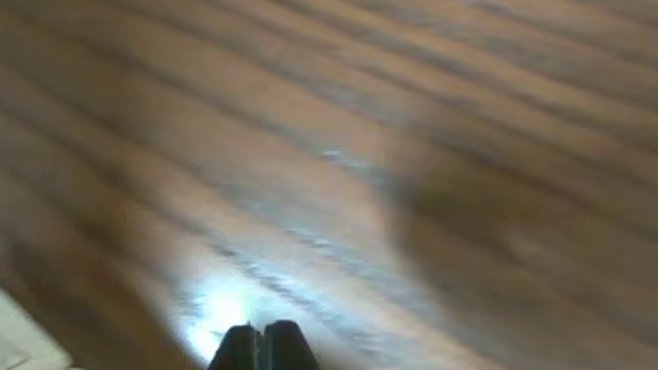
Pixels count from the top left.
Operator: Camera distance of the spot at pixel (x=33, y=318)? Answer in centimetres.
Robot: 14.9 centimetres
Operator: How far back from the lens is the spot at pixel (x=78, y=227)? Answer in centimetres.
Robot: 14.5 centimetres
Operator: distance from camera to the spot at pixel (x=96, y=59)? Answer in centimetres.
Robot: 14.1 centimetres
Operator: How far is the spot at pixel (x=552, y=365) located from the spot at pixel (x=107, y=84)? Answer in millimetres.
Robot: 110 millimetres
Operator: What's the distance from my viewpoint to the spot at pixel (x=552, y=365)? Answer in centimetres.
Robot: 12.5 centimetres
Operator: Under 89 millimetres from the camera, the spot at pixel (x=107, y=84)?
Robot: no
